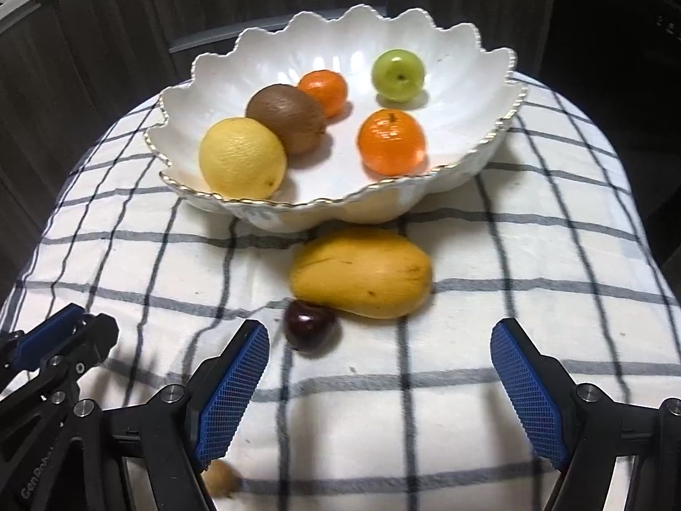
Which is closer to where the photo was taken from, the yellow mango at pixel [356, 269] or the white scalloped bowl?
=> the yellow mango
What's the real length of the yellow mango at pixel [356, 269], longest dimension?
=> 7.4 cm
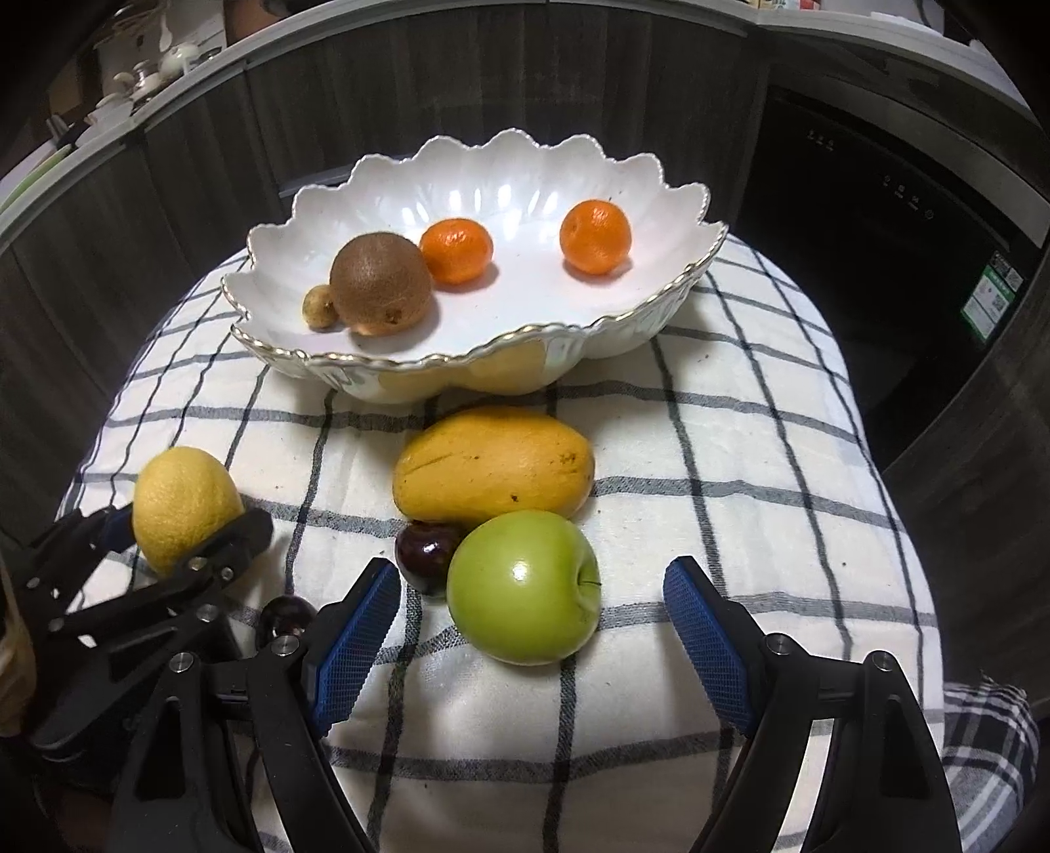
Which is closer to where the photo was taken from, the glossy green apple or the speckled yellow mango?
=> the glossy green apple
